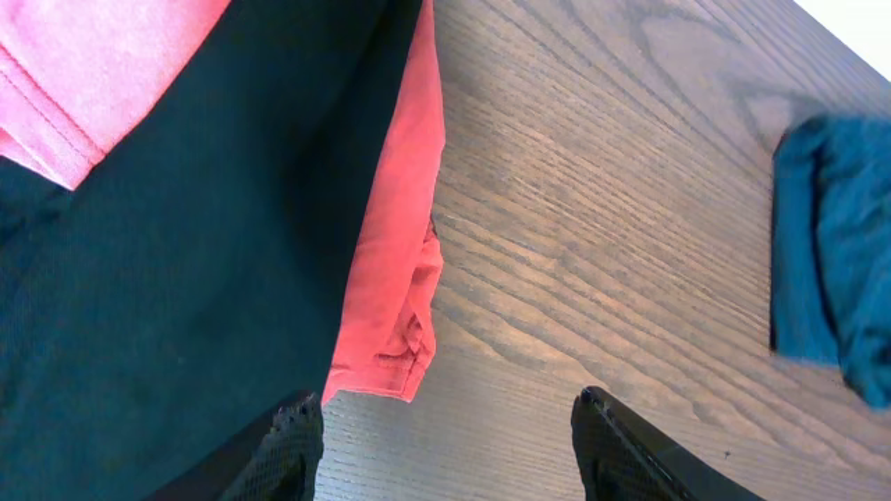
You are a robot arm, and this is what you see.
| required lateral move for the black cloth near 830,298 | right |
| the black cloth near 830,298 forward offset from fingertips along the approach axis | 0.245 meters |
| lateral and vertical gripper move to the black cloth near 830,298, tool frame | right by 0.315 meters / down by 0.125 meters |
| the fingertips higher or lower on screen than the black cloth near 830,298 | lower |
